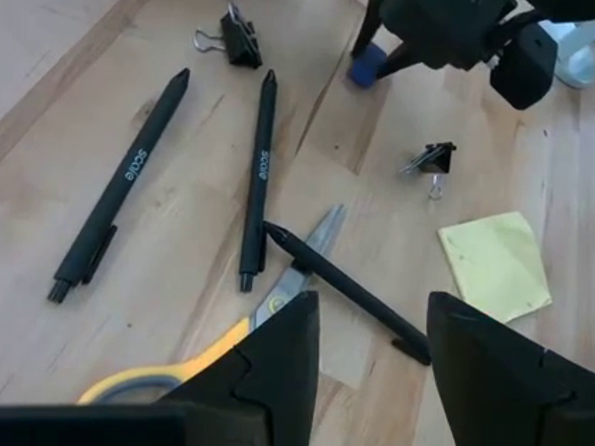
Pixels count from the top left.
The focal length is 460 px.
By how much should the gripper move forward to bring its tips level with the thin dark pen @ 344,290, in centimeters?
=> I'd say 13.8 cm.
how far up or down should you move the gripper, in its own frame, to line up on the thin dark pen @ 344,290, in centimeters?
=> The gripper should go 6.6 cm down.
